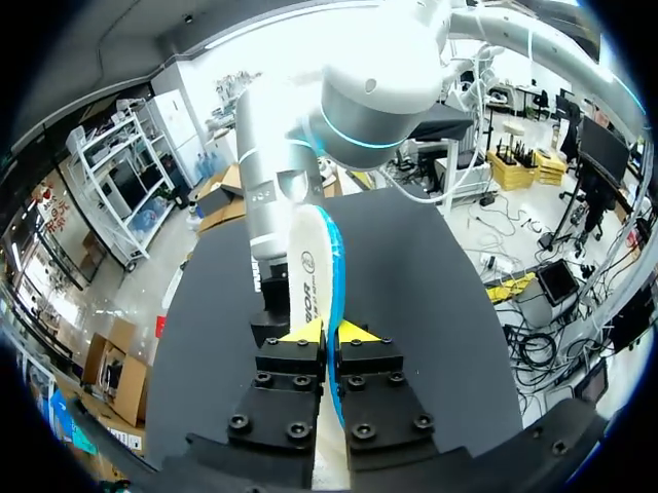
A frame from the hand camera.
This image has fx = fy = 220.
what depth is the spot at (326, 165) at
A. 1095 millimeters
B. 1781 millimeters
A
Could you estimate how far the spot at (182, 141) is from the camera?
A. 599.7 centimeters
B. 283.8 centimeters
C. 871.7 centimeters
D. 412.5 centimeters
B
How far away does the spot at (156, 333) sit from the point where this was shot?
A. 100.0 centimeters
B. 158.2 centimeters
A
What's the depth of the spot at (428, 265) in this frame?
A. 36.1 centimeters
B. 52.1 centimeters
A
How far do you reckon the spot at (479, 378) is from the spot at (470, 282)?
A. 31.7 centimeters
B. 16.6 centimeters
B
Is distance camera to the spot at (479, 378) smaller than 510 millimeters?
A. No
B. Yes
B
